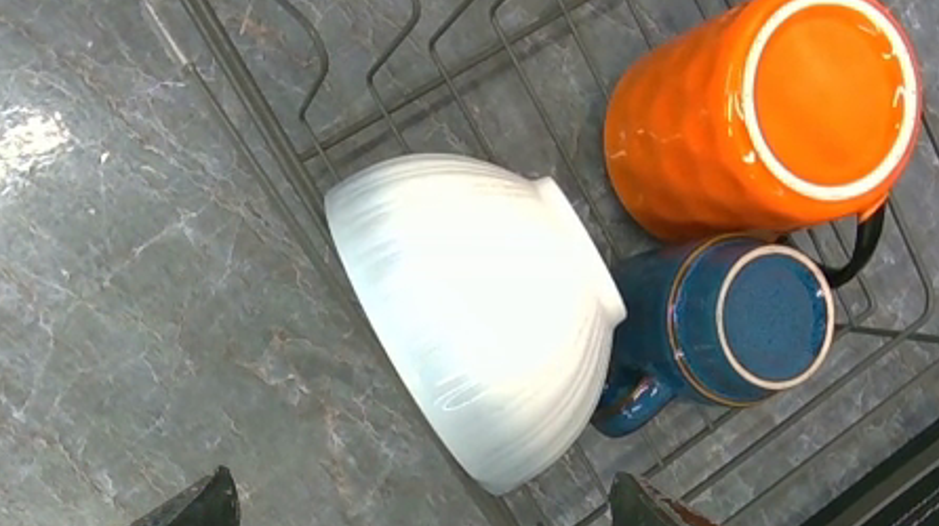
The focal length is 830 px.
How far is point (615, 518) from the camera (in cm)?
14.8
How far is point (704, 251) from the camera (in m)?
0.295
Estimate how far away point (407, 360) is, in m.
0.228
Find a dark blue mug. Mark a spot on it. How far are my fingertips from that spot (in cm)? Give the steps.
Where the fingertips would meet: pixel (424, 497), depth ≈ 14.9 cm
Dark blue mug: pixel (737, 322), depth ≈ 28.1 cm
Ahead = object depth - fingertip depth = 28.1 - 14.9 = 13.2 cm
Right of the fingertips ≈ 10.6 cm
Down from the fingertips ≈ -4.1 cm
Total distance = sqrt(ahead^2 + right^2 + down^2) = sqrt(13.2^2 + 10.6^2 + (-4.1)^2) = 17.4 cm
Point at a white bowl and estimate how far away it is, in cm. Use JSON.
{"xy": [478, 316], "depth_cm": 22.9}
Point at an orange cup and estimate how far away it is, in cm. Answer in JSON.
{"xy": [754, 112], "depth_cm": 27.0}
